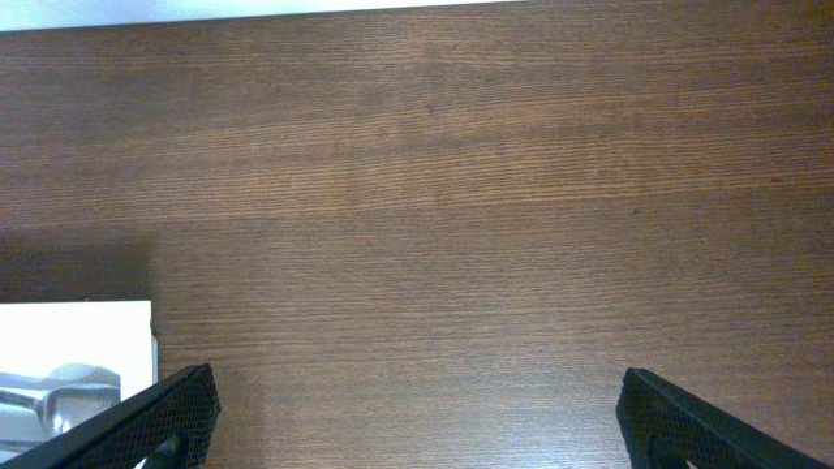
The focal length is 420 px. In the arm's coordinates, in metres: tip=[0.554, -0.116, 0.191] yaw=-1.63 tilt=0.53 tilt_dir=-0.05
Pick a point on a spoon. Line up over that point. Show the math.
Spoon: pixel (71, 403)
Spot straight below the gripper: (415, 311)
Error right in the picture: about -0.231 m
Error up in the picture: about -0.063 m
Picture right, in the arm's axes = (cos(yaw), sin(yaw)) = (cos(-1.63), sin(-1.63)) = (-0.059, -0.998)
Picture up, in the arm's axes = (-sin(yaw), cos(yaw)) = (0.998, -0.059)
Move = error right * picture right + error up * picture up = -0.231 * (-0.059, -0.998) + (-0.063) * (0.998, -0.059) = (-0.049, 0.234) m
Goal = tip + move = (0.554, -0.116) + (-0.049, 0.234) = (0.505, 0.118) m
Length of the move = sqrt((-0.049)^2 + 0.234^2) = 0.239 m
Already lined up (within 0.02 m)? 0.239 >= 0.02, so no
